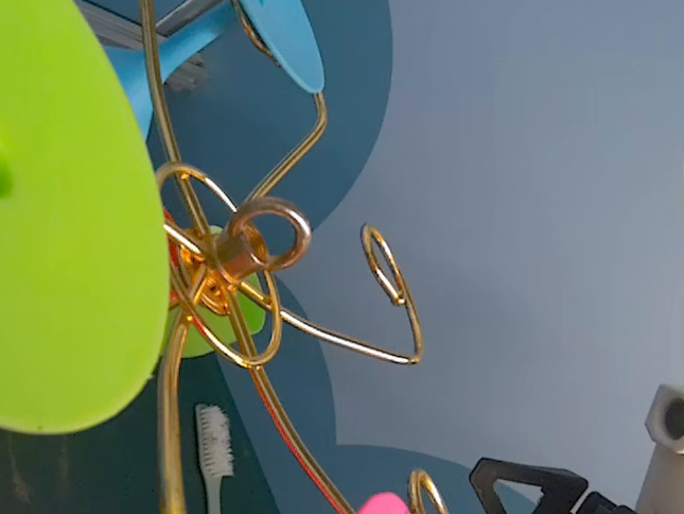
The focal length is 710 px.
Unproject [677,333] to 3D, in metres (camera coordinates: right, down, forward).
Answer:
(0.327, 0.076, 0.709)

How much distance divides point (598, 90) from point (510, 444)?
346 millimetres

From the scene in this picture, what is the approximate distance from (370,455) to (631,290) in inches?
12.80

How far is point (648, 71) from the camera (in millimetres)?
706

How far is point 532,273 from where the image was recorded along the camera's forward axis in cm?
74.7

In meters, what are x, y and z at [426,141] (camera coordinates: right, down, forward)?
(0.087, -0.107, 0.772)

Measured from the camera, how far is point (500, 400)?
2.505ft

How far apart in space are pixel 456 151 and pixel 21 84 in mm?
683

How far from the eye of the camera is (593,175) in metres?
0.72

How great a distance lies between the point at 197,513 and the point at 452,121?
449 mm

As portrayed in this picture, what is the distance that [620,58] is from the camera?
71.2cm

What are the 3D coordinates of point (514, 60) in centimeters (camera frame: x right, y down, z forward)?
(16.9, -17.6, 74.1)

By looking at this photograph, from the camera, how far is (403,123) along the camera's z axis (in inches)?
30.67

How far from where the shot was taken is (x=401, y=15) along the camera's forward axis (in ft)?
2.53

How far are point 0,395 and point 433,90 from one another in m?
0.72

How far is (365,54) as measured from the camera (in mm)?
785

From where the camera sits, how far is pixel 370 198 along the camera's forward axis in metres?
0.80
